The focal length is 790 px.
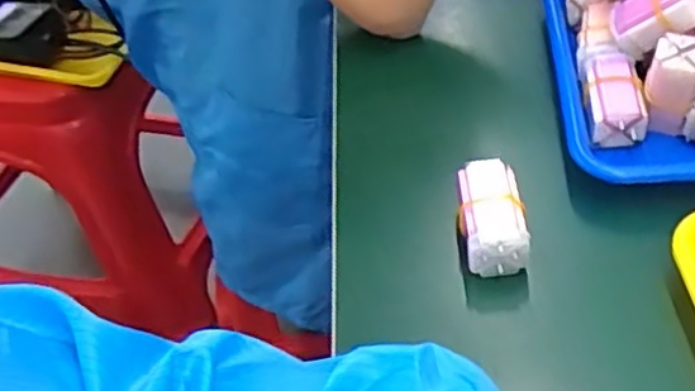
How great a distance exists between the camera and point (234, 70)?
76.7cm

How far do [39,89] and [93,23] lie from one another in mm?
105

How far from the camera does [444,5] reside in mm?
658

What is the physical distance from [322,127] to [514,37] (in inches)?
7.86

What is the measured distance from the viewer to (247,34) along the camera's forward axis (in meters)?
0.725

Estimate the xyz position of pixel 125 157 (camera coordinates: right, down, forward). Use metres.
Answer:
(-0.287, -0.049, 1.124)

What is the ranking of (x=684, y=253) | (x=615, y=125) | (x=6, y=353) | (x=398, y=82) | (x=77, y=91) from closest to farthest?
1. (x=6, y=353)
2. (x=684, y=253)
3. (x=615, y=125)
4. (x=398, y=82)
5. (x=77, y=91)

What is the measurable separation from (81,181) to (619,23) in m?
0.818

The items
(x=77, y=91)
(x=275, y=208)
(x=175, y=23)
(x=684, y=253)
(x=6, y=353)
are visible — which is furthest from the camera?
(x=77, y=91)

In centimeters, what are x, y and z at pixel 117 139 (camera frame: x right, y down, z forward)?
(-29.3, -7.2, 110.6)

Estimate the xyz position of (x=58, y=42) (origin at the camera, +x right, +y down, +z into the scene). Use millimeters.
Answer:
(-347, -187, 1059)

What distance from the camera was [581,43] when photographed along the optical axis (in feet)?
1.730

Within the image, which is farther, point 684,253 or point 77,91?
point 77,91

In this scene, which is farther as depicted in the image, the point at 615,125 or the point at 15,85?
the point at 15,85

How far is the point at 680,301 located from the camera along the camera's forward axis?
1.555 feet

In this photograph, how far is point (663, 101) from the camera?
47.9 cm

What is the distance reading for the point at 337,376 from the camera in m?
0.325

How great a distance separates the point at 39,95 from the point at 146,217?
216 millimetres

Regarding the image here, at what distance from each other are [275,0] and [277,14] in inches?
0.56

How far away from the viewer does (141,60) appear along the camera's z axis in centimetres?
87.1

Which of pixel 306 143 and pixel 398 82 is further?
pixel 306 143

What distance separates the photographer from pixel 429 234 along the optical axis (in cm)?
76.7

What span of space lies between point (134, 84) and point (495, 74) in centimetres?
56.9
